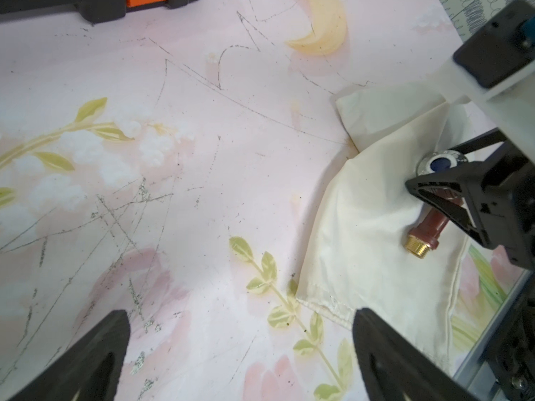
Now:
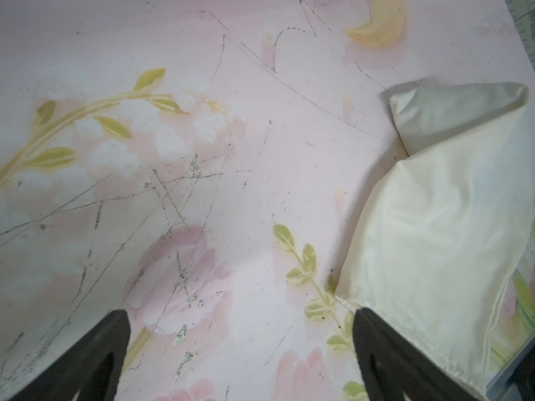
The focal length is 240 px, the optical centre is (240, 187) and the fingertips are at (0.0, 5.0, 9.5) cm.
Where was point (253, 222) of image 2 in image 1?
[208, 237]
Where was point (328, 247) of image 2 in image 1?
[287, 253]
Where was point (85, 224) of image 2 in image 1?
[29, 262]
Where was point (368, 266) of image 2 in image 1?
[325, 264]
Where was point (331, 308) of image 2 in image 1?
[295, 313]
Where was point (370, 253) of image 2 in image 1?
[327, 251]
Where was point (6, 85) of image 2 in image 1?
out of view
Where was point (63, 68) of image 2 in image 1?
out of view
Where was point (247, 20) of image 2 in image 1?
[189, 42]
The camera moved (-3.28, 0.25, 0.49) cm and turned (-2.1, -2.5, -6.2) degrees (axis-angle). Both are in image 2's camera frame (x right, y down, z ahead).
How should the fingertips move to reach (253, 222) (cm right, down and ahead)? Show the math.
In image 1: (208, 237)
Lens distortion: small
With the camera's turn undone = (208, 237) rotated by (2.1, 2.5, 6.2) degrees = (214, 225)
Shift in x = 214 − 253 = -39 px
Pixels from centre = 214 − 240 = -26 px
Depth = (focal length × move right − pixels from centre × move ahead) / shift = (240 × (-3.28) − (-26) × 0.49) / (-39) = (-787.2 − (-12.74)) / (-39) = -774.46 / (-39) = 19.9 cm
Right of the camera ≈ 1.0 cm
Down from the camera ≈ 2.7 cm
Offset = (right, down, depth) − fingertips = (1.0, 2.7, 19.9) − (0.0, 5.0, 9.5) = (1.0, -2.3, 10.4) cm
Would the fingertips close on that exact spot? no
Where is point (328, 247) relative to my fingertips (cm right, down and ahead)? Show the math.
In image 1: (287, 253)
Lens distortion: small
With the camera's turn undone = (287, 253) rotated by (2.1, 2.5, 6.2) degrees = (290, 249)
Shift in x = 290 − 328 = -38 px
Pixels from centre = 290 − 240 = 50 px
Depth = (focal length × move right − pixels from centre × move ahead) / shift = (240 × (-3.28) − 50 × 0.49) / (-38) = (-787.2 − 24.5) / (-38) = -811.7 / (-38) = 21.4 cm
Right of the camera ≈ 7.8 cm
Down from the camera ≈ 5.1 cm
Offset = (right, down, depth) − fingertips = (7.8, 5.1, 21.4) − (0.0, 5.0, 9.5) = (7.8, 0.1, 11.9) cm
Would the fingertips close on that exact spot? no
